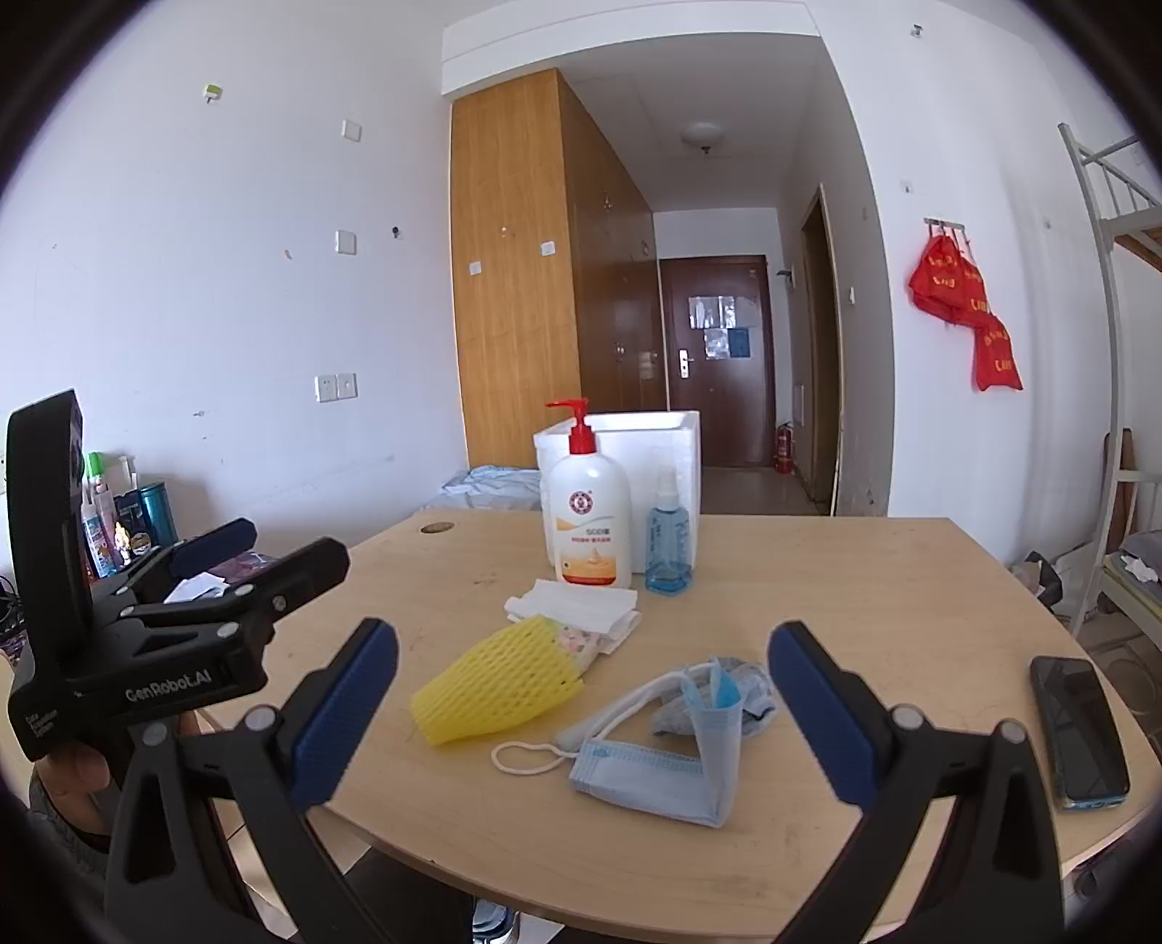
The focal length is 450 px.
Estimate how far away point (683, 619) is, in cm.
39.5
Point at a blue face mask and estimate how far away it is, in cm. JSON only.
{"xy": [653, 773], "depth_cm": 21.3}
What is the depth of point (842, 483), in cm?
212.6
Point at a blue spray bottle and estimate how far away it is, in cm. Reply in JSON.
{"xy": [667, 541], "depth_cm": 43.3}
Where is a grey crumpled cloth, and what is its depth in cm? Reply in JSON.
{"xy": [757, 701], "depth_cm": 23.6}
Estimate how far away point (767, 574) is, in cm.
46.2
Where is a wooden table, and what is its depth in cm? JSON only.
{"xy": [872, 603], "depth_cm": 36.5}
